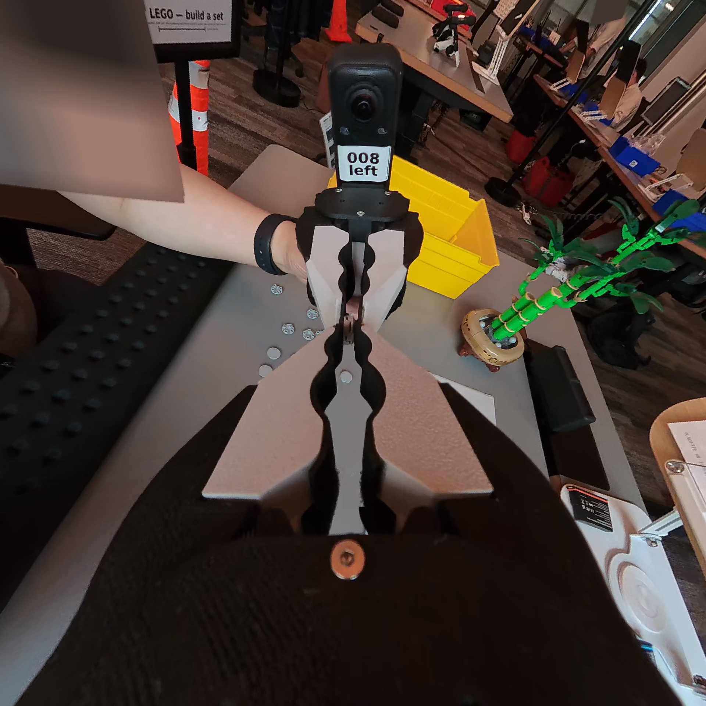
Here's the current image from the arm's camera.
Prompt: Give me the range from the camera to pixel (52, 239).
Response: Approx. 1095mm.

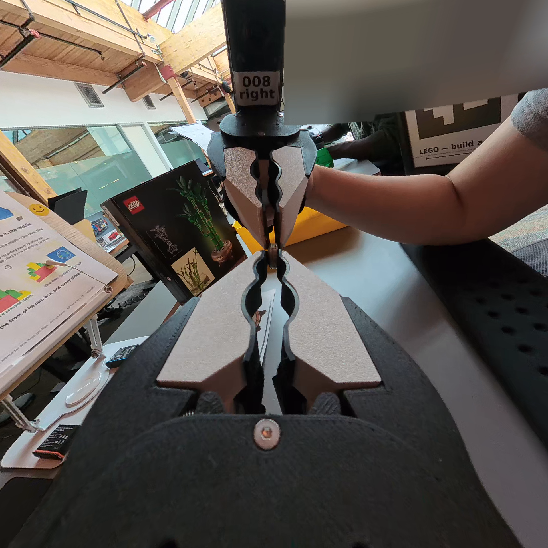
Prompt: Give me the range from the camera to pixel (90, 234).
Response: Approx. 1771mm.

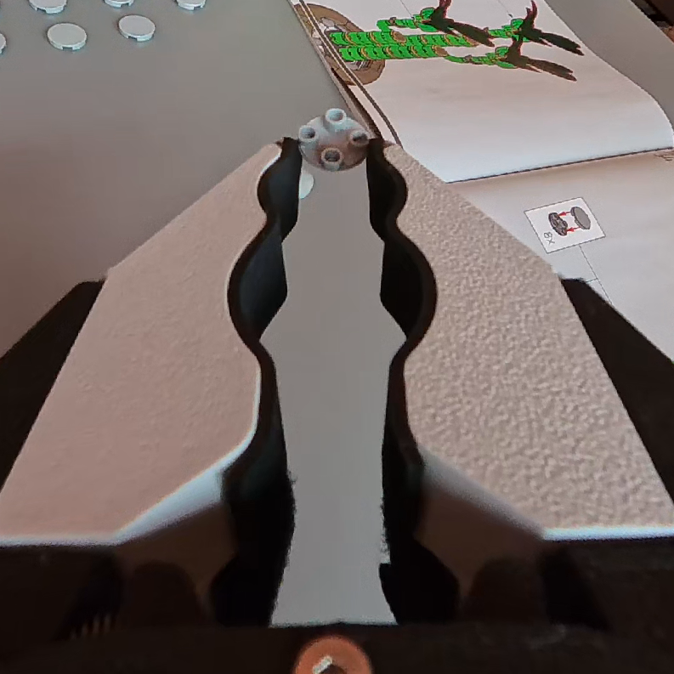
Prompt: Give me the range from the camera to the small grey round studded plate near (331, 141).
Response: Approx. 143mm.

